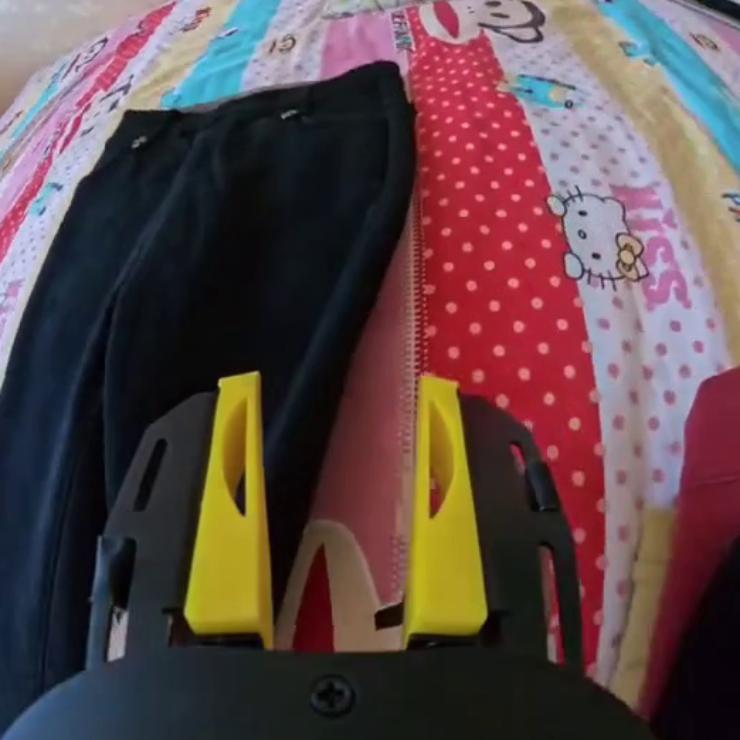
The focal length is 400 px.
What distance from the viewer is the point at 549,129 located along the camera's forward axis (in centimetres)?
36.4

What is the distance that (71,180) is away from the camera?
51.9 cm

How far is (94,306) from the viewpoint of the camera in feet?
1.249

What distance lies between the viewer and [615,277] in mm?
291

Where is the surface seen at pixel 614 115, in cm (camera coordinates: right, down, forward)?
(28.4, -29.2, 36.1)

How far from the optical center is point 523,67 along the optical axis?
16.44 inches

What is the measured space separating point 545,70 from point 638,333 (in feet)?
1.255

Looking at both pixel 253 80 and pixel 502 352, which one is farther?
pixel 253 80

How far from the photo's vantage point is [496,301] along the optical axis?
0.305 metres

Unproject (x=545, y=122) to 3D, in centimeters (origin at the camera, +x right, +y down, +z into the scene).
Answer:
(19.3, -26.8, 36.9)

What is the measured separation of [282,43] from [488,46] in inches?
14.11

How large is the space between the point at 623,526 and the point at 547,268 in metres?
0.202

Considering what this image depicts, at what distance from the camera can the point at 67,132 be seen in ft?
2.023

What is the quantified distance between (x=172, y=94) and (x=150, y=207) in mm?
335

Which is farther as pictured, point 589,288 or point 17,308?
point 17,308

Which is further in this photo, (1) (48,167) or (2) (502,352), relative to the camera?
(1) (48,167)

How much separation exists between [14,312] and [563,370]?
66.8cm

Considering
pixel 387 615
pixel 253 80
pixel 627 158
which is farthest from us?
pixel 253 80

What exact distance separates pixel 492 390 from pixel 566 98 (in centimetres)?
37.9

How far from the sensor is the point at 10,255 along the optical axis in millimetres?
485

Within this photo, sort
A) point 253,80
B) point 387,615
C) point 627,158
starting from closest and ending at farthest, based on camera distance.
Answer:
point 387,615 → point 627,158 → point 253,80

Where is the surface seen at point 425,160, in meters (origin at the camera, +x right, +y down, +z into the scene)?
(0.059, -0.211, 0.375)

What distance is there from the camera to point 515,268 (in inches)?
12.28
